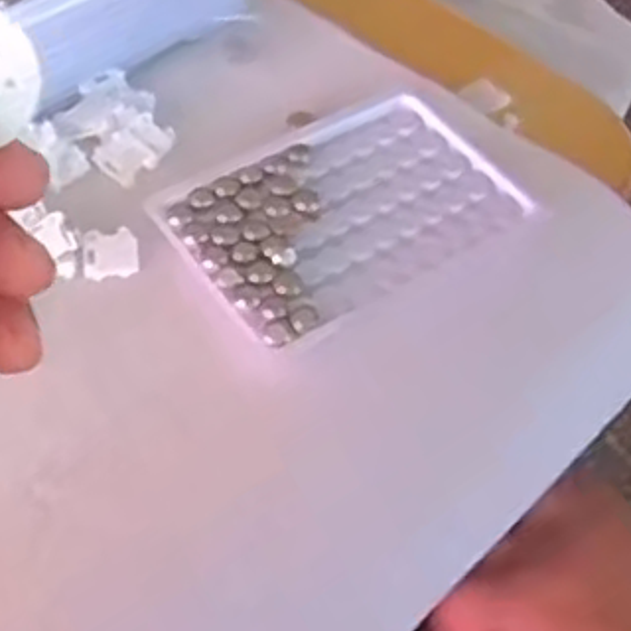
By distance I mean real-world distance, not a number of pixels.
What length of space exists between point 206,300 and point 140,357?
32mm

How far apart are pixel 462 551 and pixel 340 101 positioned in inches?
8.01

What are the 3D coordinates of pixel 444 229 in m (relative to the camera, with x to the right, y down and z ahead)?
(0.050, -0.033, 0.447)

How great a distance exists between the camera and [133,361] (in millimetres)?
405

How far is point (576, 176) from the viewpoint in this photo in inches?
18.46

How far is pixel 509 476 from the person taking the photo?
1.304 ft

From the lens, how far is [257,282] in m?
0.42

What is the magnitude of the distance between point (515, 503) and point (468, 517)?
2.0 centimetres

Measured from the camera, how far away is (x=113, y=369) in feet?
1.32

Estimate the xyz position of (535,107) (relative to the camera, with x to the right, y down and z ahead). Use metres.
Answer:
(0.100, -0.095, 0.520)

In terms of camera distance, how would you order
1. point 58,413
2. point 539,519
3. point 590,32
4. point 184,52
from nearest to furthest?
point 58,413 < point 539,519 < point 184,52 < point 590,32

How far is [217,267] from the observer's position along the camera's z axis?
1.404 feet

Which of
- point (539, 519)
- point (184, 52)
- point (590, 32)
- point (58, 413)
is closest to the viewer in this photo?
point (58, 413)

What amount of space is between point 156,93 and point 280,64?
0.06 meters

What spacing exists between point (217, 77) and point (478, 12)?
223 mm

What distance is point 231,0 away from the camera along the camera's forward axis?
519mm

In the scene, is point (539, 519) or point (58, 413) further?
point (539, 519)

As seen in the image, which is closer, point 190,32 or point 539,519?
point 539,519

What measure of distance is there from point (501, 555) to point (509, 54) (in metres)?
0.23

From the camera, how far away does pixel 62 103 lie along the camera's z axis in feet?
1.59

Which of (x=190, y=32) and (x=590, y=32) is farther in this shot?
(x=590, y=32)

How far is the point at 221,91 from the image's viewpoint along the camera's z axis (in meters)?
0.49

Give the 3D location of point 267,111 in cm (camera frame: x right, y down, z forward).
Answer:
(-2.1, -8.7, 48.9)
